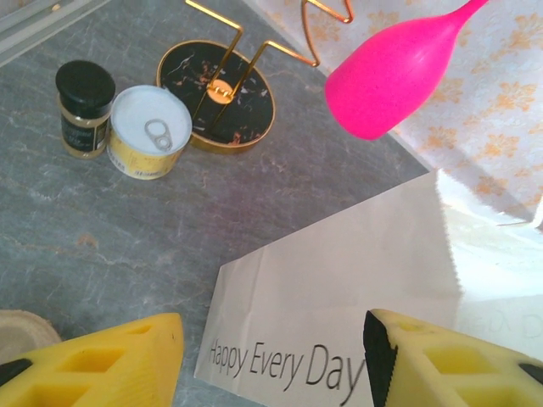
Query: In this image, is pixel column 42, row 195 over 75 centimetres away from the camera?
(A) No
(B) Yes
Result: A
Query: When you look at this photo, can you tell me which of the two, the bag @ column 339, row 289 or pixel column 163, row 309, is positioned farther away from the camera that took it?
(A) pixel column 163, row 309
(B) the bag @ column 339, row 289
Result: A
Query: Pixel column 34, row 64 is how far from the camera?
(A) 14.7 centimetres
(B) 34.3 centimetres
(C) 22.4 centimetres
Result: B
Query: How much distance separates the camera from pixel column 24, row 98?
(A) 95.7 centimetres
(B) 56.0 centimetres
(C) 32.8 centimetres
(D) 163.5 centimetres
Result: C
